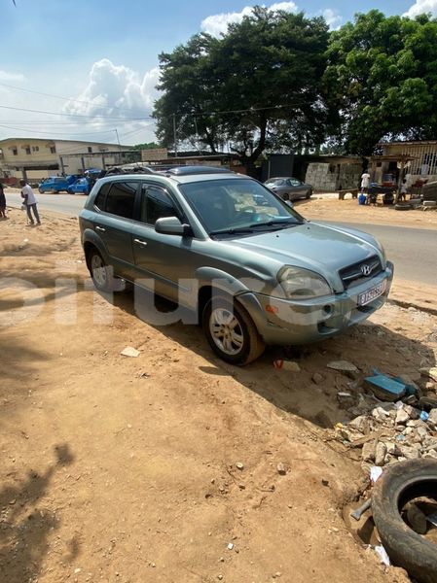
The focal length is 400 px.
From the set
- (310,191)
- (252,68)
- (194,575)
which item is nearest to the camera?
(194,575)

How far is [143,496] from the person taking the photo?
2.38 metres

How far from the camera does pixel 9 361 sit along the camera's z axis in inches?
151

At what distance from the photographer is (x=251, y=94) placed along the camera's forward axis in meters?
30.3

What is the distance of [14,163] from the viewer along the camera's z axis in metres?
62.3

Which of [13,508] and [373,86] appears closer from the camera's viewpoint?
[13,508]

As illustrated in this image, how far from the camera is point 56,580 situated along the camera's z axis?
6.31 feet

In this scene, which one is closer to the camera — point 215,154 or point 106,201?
point 106,201

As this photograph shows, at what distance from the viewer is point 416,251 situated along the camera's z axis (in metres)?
9.27

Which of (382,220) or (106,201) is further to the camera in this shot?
(382,220)

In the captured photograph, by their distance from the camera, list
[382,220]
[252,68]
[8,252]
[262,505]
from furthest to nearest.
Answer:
[252,68] > [382,220] > [8,252] > [262,505]

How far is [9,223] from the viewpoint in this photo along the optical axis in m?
14.2

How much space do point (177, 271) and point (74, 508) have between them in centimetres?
242

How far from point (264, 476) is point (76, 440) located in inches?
52.4

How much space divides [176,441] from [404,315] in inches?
144

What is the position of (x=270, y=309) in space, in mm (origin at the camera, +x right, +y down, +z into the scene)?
(426, 149, 3324)

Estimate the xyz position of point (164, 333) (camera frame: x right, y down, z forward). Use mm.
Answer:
(-620, 490, 4660)

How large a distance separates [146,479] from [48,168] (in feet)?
212

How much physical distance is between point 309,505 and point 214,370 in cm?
163

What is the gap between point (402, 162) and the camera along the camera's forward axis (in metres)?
17.6

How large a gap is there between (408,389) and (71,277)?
17.8ft

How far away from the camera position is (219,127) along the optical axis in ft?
117

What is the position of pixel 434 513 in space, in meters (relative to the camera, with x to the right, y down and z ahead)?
(1.29, 1.33, 2.40)
